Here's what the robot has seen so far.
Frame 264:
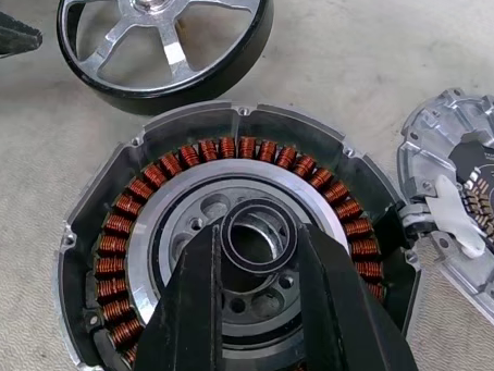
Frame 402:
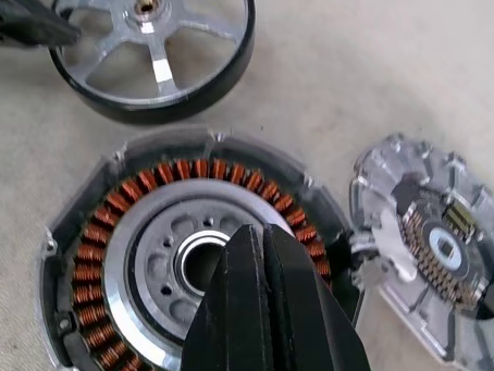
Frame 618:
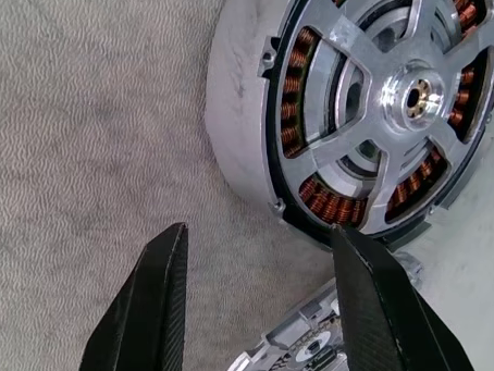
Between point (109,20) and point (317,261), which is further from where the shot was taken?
point (317,261)
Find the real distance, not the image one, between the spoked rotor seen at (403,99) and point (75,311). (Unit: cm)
11
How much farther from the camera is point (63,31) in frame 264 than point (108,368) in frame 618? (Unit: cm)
10
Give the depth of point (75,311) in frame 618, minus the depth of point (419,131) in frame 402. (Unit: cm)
-11
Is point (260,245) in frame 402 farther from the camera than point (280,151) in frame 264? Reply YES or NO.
NO
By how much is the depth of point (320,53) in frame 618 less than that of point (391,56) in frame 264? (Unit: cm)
10
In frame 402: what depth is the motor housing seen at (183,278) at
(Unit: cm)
14
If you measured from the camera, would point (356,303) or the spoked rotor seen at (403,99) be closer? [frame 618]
point (356,303)
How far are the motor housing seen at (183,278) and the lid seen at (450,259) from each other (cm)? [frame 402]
11
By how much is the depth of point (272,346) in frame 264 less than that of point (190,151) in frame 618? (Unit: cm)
3
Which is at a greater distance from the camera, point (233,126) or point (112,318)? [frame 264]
point (233,126)
